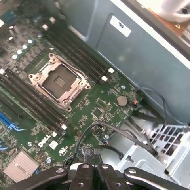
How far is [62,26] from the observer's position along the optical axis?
0.30 m

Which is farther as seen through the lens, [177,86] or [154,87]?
[154,87]

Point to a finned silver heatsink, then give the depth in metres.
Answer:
(21,166), 0.254 metres

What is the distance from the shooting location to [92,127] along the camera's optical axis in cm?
29.2

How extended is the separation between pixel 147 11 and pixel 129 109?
184 millimetres

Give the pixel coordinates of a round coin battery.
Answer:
(122,100)

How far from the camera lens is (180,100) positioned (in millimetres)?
251

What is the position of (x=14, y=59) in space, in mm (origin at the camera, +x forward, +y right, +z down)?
(282, -152, -66)

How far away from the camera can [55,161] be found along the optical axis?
272mm

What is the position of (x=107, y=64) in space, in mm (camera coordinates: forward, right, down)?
(311, 25, -60)

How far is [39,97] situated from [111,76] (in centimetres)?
14.2

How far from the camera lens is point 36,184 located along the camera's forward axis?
0.08 metres

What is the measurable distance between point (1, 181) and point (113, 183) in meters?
0.26

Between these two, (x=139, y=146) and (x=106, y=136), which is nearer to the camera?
(x=139, y=146)

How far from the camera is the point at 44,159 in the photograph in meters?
0.27

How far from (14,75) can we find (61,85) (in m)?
0.09

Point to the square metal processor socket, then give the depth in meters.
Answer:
(58, 81), 0.289 meters

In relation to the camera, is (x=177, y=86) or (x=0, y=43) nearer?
(x=177, y=86)

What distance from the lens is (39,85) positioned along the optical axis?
0.924ft

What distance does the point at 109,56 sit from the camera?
11.39 inches
